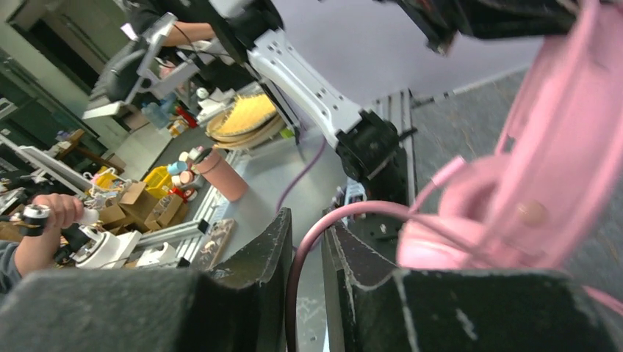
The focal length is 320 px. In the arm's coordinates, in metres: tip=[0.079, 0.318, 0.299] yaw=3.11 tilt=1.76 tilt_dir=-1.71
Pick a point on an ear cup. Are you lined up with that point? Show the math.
Ear cup: at (427, 252)
Spot straight below the gripper: below the picture
Gap right in the picture ≈ 0.038 m
Gap up in the picture ≈ 0.017 m
Picture right, in the arm's axes = (cos(yaw), sin(yaw)) = (cos(3.11), sin(3.11)) = (-1.000, 0.032)
Picture up, in the arm's axes = (-sin(yaw), cos(yaw)) = (-0.032, -1.000)
Move = gap right * picture right + gap up * picture up = 0.038 * (-1.000, 0.032) + 0.017 * (-0.032, -1.000) = (-0.039, -0.016) m
Target = tip + move = (0.079, 0.318) + (-0.039, -0.016) = (0.040, 0.302) m
Distance to move = sqrt((-0.039)^2 + (-0.016)^2) = 0.042 m
Lined up (within 0.02 m)? 0.042 >= 0.02, so no
